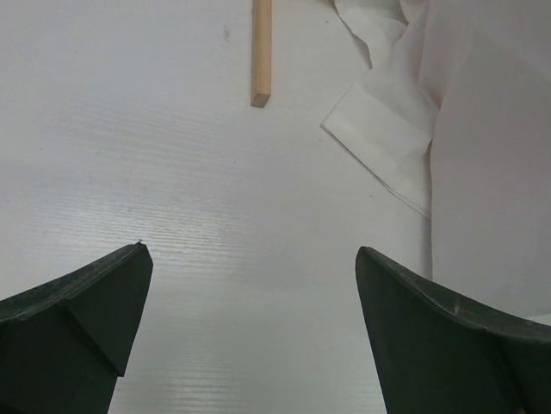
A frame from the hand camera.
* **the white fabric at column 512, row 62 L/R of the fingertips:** Right.
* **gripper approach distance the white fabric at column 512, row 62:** 0.138 meters.
